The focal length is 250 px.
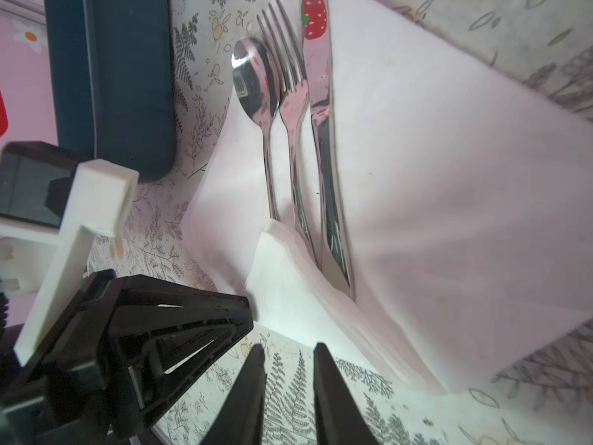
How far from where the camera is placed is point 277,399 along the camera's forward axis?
176 mm

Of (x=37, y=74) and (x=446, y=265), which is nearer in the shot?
(x=446, y=265)

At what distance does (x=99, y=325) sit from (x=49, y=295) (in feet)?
0.08

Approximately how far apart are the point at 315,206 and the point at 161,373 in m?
0.13

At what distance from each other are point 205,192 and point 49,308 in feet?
0.38

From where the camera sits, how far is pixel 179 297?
0.525 ft

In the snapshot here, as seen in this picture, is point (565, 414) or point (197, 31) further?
point (197, 31)

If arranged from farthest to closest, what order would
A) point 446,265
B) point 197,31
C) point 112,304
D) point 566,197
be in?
point 197,31 → point 112,304 → point 446,265 → point 566,197

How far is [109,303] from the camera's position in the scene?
0.446 feet

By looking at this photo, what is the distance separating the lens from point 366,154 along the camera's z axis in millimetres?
118

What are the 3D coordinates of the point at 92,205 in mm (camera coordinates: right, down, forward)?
(-94, -7, 112)

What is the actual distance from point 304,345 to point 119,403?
100mm

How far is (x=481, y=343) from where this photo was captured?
0.323ft

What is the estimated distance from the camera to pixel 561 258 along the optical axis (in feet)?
0.27

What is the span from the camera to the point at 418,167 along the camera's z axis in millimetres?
105

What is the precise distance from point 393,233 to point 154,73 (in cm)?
22.0

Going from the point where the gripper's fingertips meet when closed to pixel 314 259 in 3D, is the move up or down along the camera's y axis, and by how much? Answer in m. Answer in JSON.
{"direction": "up", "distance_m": 0.029}

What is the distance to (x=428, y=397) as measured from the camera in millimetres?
112

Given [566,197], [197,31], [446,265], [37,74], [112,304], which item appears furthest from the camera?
[37,74]

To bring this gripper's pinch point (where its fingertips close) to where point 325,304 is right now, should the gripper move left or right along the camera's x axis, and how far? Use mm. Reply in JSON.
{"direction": "right", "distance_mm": 18}

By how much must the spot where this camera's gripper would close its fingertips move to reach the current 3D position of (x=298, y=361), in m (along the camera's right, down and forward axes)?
(0.005, 0.033, 0.064)

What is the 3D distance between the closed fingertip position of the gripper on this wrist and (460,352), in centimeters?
7.0

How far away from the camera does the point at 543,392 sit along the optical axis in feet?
0.29

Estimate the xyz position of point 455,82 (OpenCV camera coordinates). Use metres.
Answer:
(0.060, -0.050, 0.095)

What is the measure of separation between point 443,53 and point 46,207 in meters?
0.17

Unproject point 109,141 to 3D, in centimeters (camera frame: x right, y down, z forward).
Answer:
(-13.8, -5.6, 17.8)

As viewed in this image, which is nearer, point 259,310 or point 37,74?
point 259,310
